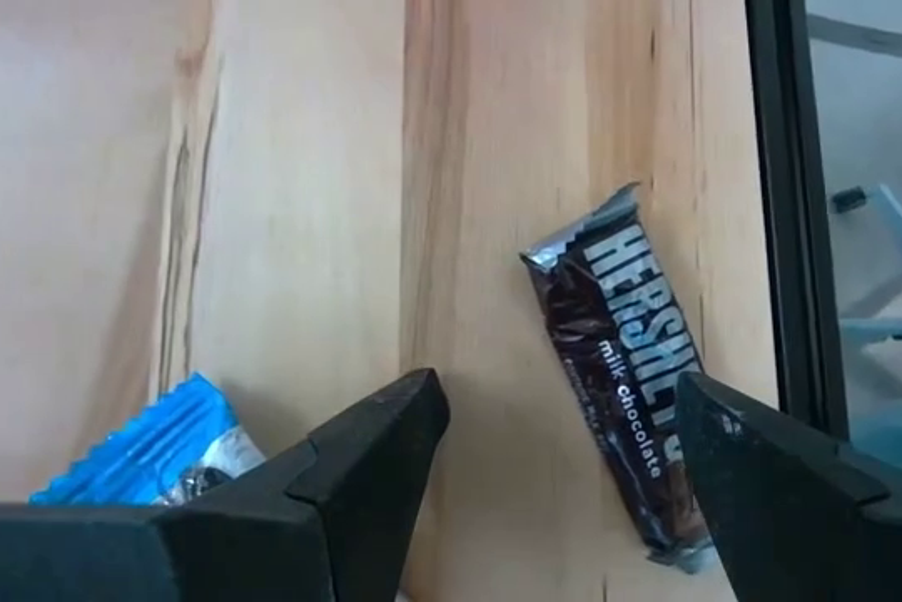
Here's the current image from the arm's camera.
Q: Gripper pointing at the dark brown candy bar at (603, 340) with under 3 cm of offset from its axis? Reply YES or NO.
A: YES
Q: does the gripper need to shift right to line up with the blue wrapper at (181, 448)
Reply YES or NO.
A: NO
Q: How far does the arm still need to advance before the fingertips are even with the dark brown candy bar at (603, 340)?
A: 0.8 cm
